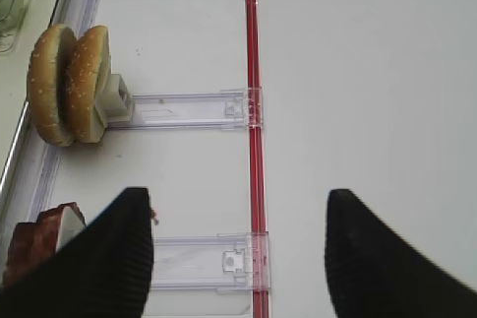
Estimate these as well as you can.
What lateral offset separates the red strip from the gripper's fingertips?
0.6 in right

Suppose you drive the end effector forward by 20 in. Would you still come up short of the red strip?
No

